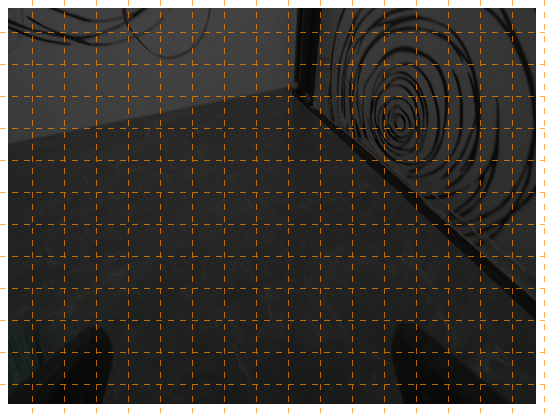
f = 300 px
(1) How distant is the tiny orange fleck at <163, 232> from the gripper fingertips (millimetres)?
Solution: about 193 mm
